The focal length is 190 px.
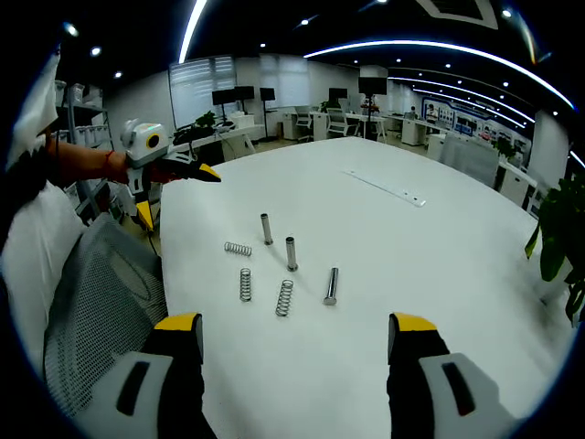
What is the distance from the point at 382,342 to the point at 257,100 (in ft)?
17.358

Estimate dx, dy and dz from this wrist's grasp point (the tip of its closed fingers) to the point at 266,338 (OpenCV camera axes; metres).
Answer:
(-0.040, 0.075, 0.078)

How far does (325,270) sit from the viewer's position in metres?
0.291

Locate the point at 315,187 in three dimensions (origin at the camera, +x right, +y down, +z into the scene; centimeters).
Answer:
(5.5, -11.1, 53.2)

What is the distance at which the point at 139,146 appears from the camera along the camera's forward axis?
0.212m

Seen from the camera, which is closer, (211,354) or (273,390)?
(273,390)

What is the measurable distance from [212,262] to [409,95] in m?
8.540

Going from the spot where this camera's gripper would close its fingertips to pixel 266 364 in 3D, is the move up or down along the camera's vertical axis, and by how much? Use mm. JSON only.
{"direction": "down", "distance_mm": 95}

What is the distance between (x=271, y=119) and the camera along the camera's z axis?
4.557 metres

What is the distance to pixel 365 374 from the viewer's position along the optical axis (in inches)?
6.16

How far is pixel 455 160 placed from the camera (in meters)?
0.926

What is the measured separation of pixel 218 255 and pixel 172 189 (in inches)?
19.37

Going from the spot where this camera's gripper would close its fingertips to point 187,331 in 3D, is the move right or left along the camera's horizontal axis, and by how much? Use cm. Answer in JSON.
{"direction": "left", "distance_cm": 6.3}

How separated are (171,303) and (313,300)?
0.222 metres

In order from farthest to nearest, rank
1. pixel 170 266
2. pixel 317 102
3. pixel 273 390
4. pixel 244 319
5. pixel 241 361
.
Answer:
pixel 317 102, pixel 170 266, pixel 244 319, pixel 241 361, pixel 273 390

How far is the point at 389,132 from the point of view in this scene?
5.359m

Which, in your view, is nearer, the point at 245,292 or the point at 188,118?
the point at 245,292

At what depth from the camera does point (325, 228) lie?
37.6cm

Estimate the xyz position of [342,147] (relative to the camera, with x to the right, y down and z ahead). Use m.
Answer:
(0.240, -0.411, 0.926)

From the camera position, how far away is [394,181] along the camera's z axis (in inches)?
21.80

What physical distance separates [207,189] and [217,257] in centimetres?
34.9

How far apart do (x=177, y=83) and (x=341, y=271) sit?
5.052 metres

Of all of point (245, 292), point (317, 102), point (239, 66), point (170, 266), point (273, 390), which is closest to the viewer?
point (273, 390)

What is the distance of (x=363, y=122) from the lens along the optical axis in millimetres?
3286

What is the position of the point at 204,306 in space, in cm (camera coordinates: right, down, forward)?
(-13.4, 11.7, 24.0)

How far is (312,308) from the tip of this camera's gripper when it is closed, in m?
0.122
